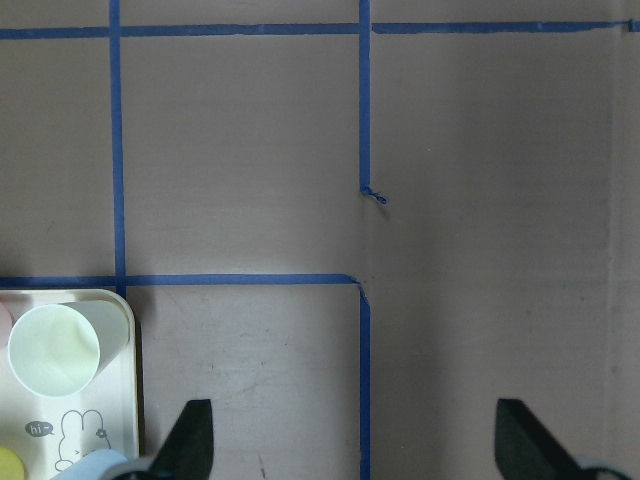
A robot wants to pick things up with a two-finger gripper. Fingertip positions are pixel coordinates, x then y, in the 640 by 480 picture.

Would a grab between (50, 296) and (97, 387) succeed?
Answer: Yes

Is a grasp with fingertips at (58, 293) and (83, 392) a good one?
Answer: Yes

